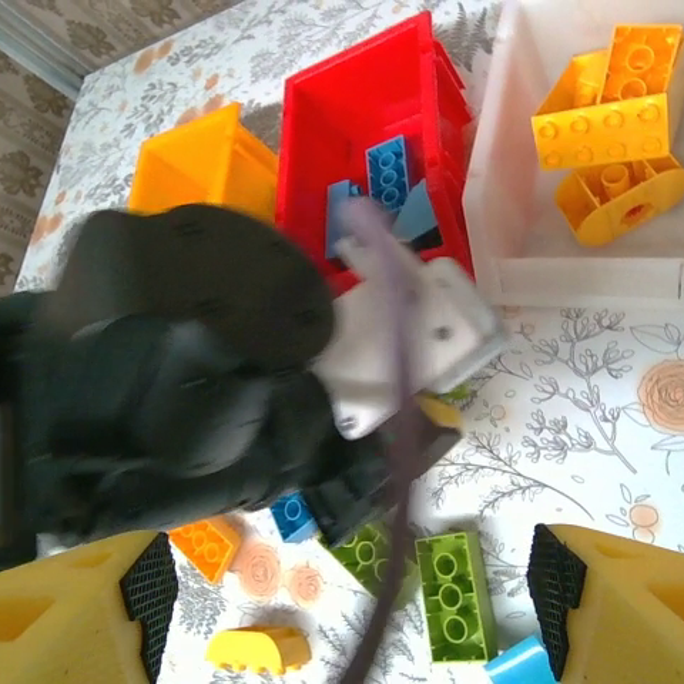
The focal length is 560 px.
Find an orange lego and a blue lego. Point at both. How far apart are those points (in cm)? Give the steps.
Orange lego: pixel (208, 542), depth ≈ 40.1 cm
Blue lego: pixel (386, 160), depth ≈ 41.5 cm
Difference across the image ≈ 30.9 cm
Depth difference = 41.5 - 40.1 = 1.4 cm
Straight-line distance = √(difference across the image² + depth difference²) = √(30.9² + 1.4²) = 30.9 cm
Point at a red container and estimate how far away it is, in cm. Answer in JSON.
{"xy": [389, 86], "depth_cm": 40.7}
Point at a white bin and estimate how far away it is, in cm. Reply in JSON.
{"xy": [513, 242], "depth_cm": 34.2}
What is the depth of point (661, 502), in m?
0.28
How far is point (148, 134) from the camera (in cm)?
66.3
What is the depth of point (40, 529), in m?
0.15
